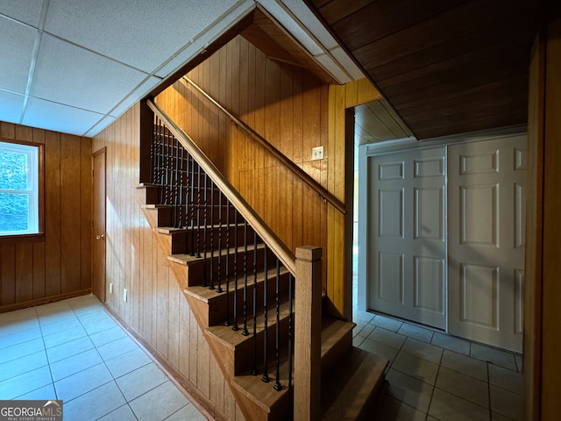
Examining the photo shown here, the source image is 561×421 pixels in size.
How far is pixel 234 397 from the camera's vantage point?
1351 millimetres

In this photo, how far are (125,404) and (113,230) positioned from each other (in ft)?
6.39

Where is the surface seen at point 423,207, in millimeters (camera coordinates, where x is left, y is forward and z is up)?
(-1634, 2670, 35)

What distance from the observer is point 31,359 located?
2012mm

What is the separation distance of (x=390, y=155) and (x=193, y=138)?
2744 millimetres

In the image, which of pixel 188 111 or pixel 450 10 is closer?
pixel 450 10

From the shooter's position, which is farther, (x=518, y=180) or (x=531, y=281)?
(x=518, y=180)

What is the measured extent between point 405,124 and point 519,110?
0.77 m

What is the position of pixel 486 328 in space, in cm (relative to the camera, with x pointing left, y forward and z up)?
(-203, 232, -117)

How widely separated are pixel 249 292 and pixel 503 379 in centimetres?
212

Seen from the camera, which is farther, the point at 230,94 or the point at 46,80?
the point at 230,94

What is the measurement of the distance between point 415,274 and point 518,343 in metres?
0.98

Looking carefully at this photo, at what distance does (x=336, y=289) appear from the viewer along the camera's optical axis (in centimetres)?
204

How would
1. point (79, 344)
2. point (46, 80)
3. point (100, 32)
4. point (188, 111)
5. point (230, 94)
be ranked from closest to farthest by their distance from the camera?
1. point (100, 32)
2. point (46, 80)
3. point (79, 344)
4. point (230, 94)
5. point (188, 111)

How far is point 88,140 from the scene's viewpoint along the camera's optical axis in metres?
3.45

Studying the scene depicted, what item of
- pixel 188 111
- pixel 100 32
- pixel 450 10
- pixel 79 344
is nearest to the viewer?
pixel 450 10

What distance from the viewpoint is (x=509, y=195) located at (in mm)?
2199

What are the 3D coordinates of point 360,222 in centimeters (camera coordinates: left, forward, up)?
(-107, 311, -16)

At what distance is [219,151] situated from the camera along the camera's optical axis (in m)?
3.08

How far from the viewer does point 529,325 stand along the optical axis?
106cm

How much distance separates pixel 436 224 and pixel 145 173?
3108 millimetres

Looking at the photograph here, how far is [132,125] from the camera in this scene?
2.39 m

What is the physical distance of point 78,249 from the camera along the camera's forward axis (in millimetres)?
3400
